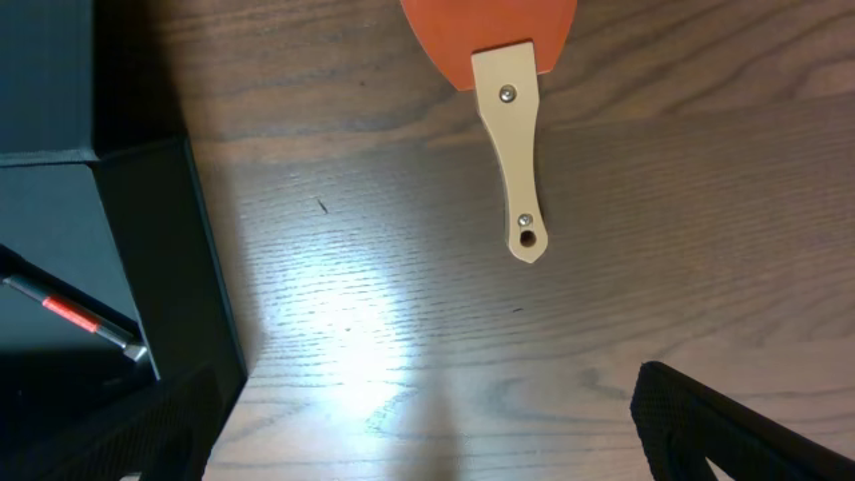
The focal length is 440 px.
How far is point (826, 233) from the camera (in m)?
0.289
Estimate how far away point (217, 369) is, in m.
0.285
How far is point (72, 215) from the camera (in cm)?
27.3
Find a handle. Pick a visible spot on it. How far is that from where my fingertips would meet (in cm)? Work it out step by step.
Where the fingertips would meet: pixel (422, 398), depth ≈ 9.5 cm
Handle: pixel (502, 66), depth ≈ 23.2 cm
Forward = object depth - fingertip depth = 23.2 - 9.5 = 13.7 cm
Right of the fingertips ≈ 4.3 cm
Down from the fingertips ≈ -12.8 cm
Straight-line distance = sqrt(forward^2 + right^2 + down^2) = sqrt(13.7^2 + 4.3^2 + (-12.8)^2) = 19.2 cm
